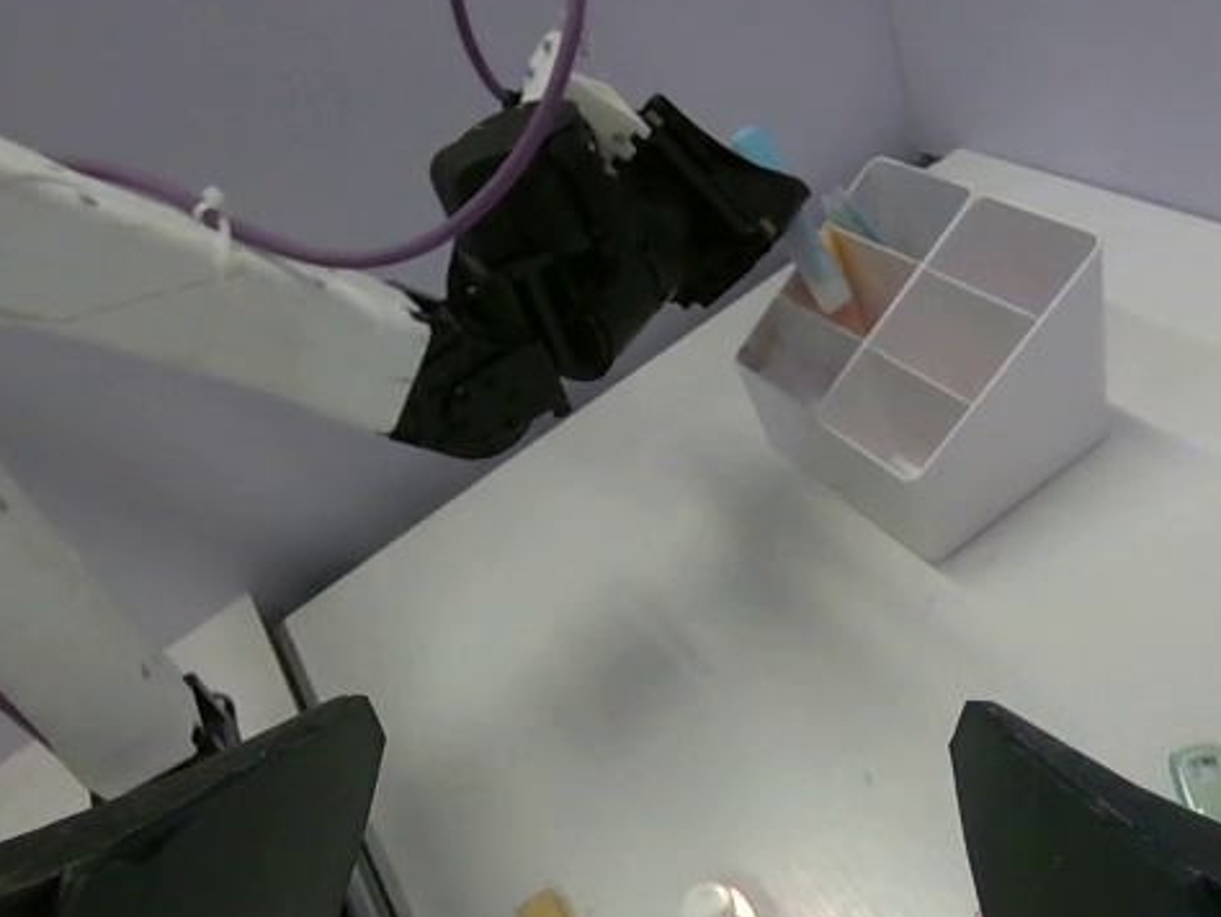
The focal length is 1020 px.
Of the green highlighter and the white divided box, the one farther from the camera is the white divided box.
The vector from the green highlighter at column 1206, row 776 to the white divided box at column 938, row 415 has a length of 237mm.
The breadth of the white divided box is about 181mm.
